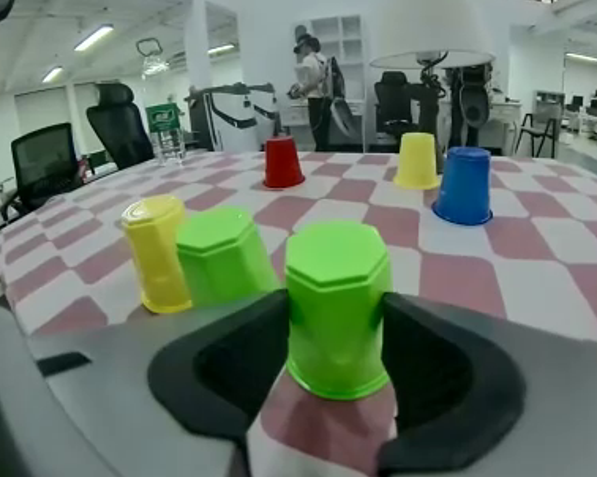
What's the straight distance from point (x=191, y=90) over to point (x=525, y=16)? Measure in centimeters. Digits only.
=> 590
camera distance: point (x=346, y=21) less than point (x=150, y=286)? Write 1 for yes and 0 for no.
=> 0
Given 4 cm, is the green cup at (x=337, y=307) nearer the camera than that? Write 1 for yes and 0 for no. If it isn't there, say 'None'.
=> 0
